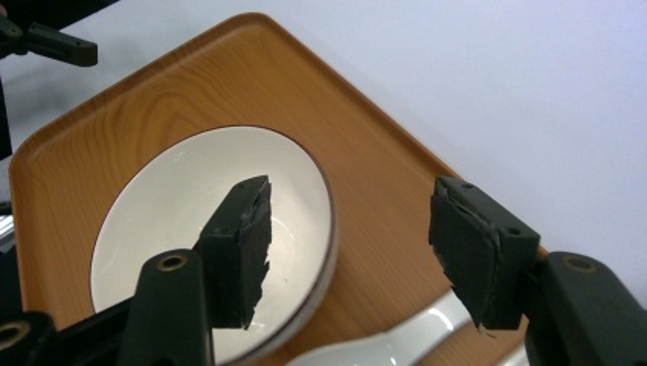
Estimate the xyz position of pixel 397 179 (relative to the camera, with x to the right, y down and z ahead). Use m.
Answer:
(0.048, -0.002, 0.215)

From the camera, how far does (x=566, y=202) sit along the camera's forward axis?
19.1 cm

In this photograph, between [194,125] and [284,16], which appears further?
[284,16]

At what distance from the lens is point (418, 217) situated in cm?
19.9

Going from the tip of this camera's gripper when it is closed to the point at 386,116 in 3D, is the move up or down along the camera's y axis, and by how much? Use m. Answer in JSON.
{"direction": "up", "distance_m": 0.052}

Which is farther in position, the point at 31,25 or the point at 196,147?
the point at 31,25

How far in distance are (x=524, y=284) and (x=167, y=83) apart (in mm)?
329

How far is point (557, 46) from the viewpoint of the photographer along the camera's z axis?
249mm

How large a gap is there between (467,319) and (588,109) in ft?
0.55

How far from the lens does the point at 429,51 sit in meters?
0.27

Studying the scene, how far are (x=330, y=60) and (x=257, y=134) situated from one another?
0.485 ft

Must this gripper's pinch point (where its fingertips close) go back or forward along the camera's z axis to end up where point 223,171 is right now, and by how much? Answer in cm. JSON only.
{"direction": "forward", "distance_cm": 6.9}

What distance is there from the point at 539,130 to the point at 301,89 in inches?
6.89

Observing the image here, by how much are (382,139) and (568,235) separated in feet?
0.40

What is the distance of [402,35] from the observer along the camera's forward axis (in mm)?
286

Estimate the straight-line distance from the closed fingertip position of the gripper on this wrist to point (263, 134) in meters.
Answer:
0.08

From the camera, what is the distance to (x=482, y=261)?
0.243 feet

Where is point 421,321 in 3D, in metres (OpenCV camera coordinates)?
(0.048, 0.067, 0.160)

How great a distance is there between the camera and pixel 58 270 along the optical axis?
0.23m

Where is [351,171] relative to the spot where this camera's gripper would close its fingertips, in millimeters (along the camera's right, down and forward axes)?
(11, -14, 112)

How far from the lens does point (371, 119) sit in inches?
9.50

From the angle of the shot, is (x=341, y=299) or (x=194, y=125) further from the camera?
(x=194, y=125)

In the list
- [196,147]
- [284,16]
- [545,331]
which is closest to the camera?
[545,331]

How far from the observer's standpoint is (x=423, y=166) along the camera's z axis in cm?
21.5

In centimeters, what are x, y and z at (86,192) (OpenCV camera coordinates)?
(-18.8, 0.8, 26.1)

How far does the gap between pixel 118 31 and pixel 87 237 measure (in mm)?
268

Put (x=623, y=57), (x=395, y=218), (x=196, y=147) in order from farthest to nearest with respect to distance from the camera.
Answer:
(x=623, y=57) > (x=395, y=218) > (x=196, y=147)
